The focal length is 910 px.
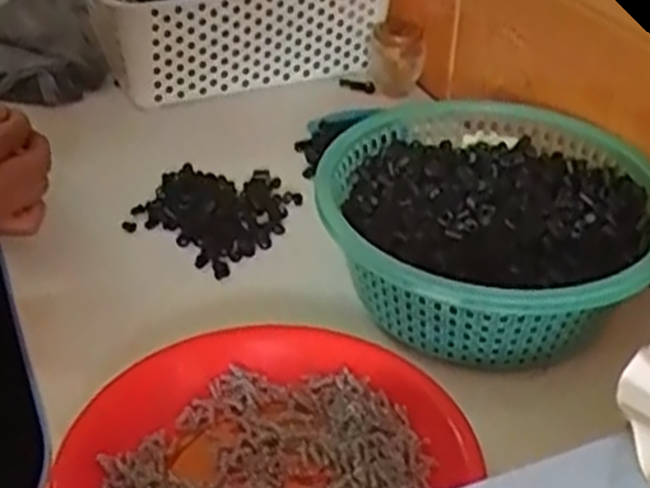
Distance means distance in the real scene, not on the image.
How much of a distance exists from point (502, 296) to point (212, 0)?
1.312ft

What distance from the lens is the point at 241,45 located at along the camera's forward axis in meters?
0.831

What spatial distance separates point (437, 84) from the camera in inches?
35.94

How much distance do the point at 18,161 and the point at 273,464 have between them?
27.6 cm

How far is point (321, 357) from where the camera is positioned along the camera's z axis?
1.901ft

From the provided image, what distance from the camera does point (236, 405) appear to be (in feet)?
1.818

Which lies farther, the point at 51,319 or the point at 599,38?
the point at 599,38

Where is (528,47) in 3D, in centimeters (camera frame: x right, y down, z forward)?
(17.1, -16.5, 75.9)

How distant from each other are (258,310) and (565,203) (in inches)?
9.01

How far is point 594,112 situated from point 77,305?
426 millimetres

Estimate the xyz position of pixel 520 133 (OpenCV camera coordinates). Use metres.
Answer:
(0.150, -0.085, 0.693)

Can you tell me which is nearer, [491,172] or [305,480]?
[305,480]

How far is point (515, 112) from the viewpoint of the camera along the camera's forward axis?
0.697 metres

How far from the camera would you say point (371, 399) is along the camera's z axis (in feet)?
1.815

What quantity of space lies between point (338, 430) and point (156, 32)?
0.398 m

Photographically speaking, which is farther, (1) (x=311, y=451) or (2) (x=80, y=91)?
(2) (x=80, y=91)

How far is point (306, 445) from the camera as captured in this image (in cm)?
53.0

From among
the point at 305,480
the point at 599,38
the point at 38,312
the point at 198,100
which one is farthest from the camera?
the point at 198,100

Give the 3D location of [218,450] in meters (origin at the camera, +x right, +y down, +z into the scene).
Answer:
(-0.061, 0.119, 0.525)

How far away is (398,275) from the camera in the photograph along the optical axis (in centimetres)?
54.5

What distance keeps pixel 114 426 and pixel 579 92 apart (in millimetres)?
446

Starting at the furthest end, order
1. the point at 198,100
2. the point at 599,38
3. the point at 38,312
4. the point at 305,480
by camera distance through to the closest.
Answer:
the point at 198,100 → the point at 599,38 → the point at 38,312 → the point at 305,480

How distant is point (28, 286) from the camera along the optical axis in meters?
0.645
